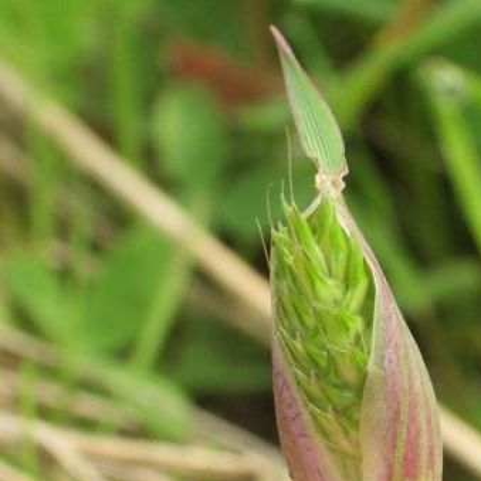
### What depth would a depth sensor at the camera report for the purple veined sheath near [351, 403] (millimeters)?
Approximately 209 millimetres

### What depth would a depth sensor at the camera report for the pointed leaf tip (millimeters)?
Approximately 204 millimetres

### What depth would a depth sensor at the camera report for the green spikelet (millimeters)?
Approximately 200 millimetres

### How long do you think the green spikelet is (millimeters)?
Approximately 24 millimetres

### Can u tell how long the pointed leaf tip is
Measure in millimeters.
Approximately 16 millimetres

